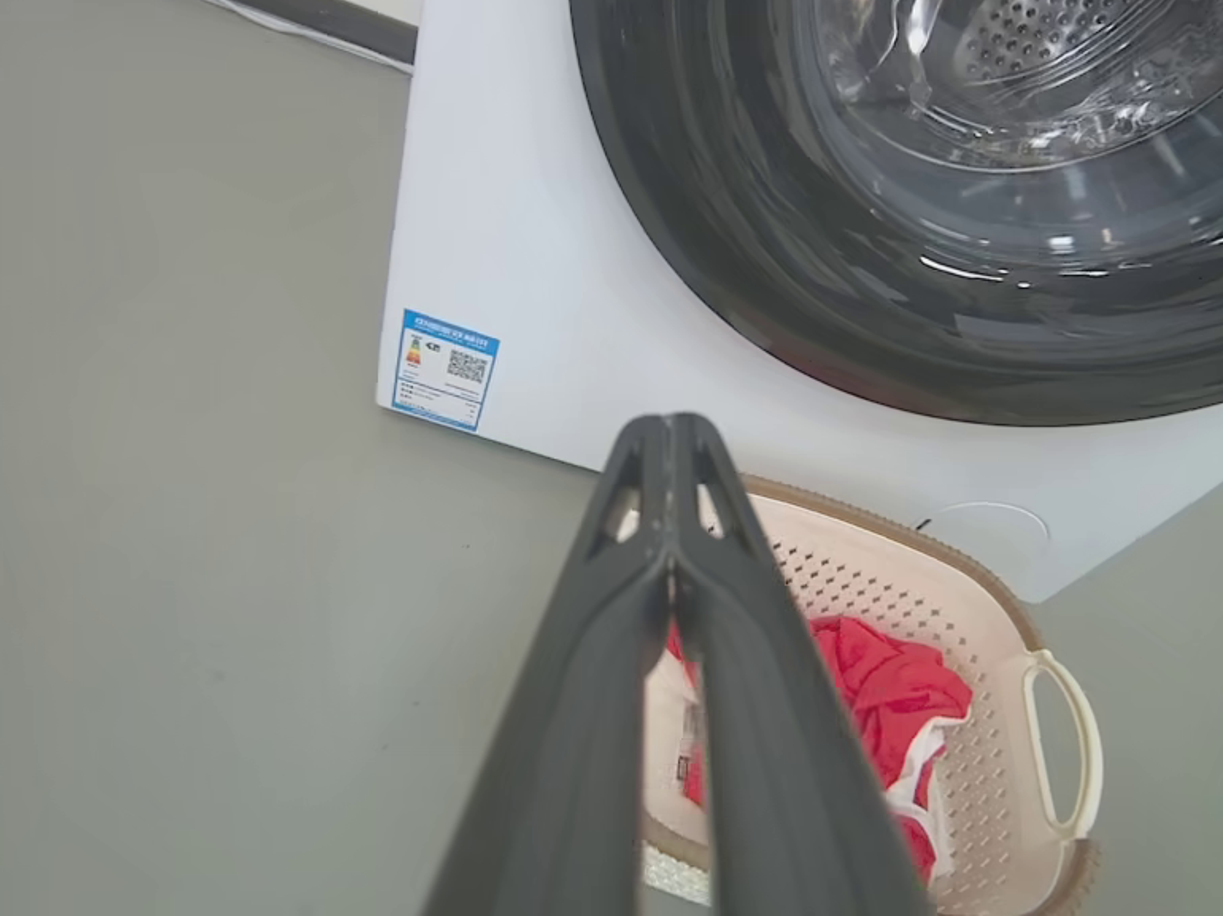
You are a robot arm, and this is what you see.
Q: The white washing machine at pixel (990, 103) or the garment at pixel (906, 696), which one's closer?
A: The white washing machine
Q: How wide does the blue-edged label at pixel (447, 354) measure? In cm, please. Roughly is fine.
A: 7 centimeters
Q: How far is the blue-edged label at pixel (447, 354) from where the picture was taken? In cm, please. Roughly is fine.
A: 57 centimeters
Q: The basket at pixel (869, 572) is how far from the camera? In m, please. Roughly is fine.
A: 0.61 meters
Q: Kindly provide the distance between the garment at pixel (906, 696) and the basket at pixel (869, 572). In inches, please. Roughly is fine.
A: 4 inches
